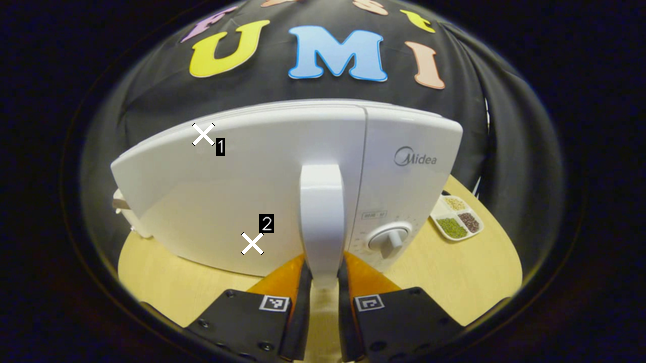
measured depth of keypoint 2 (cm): 13
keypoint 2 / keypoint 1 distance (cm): 12
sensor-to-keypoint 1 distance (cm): 7
